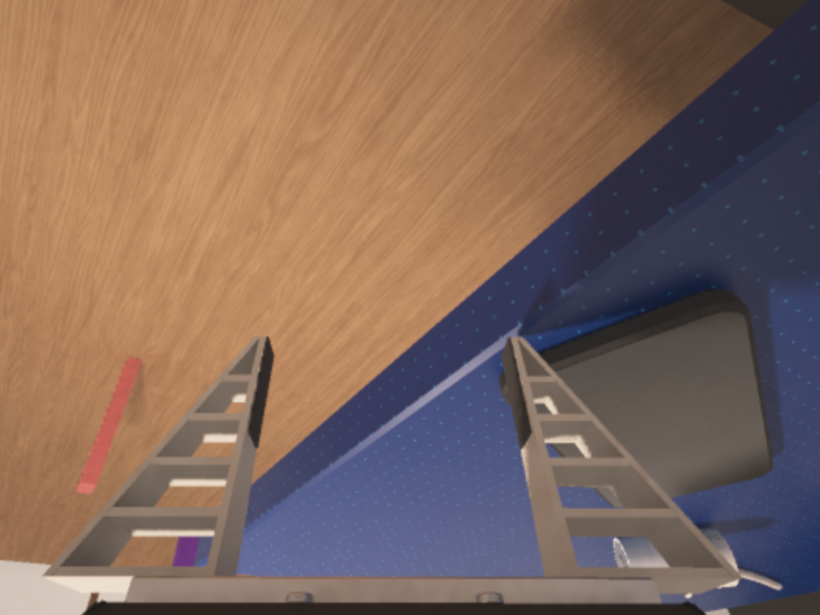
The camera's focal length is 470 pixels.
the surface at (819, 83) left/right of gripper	Right
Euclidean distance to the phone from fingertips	10.2 cm
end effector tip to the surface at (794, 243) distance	11.3 cm
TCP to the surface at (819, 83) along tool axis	1.6 cm
